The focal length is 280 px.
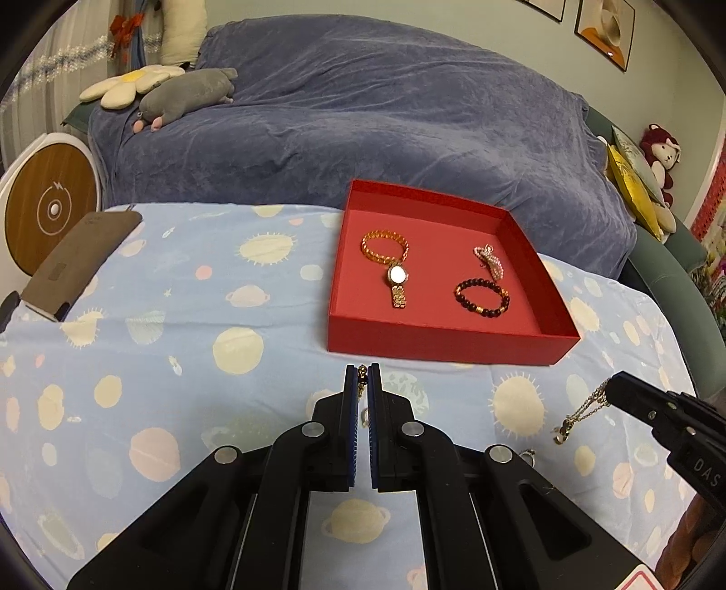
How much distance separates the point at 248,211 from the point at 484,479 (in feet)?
1.231

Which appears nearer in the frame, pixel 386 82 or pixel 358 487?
pixel 358 487

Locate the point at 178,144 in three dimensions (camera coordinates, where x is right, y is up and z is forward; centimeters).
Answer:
(-58.0, 50.0, 62.6)

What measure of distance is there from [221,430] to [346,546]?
4.65 inches

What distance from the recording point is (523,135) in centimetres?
90.1

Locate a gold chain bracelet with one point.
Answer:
[362,384]

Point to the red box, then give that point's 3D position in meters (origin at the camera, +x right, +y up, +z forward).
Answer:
(449, 350), at (0.070, -0.037, 0.223)

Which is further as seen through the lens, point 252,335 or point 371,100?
point 371,100

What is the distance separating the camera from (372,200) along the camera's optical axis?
375 millimetres

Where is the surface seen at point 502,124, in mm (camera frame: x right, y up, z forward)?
(579, 762, 905)

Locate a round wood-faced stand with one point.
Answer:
(45,213)

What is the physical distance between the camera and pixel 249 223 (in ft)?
1.066

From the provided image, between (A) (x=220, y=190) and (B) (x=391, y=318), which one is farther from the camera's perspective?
(A) (x=220, y=190)

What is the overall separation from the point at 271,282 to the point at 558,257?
955mm

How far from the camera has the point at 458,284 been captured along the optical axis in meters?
0.313

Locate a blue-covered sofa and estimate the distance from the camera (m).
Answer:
(363,113), 0.834 m

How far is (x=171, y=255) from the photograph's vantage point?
271 mm

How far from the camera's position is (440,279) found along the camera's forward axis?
0.314m

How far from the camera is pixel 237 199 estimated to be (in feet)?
2.461

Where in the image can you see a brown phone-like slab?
(76,263)

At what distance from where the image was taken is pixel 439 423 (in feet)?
0.660

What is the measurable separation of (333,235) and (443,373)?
0.687 feet
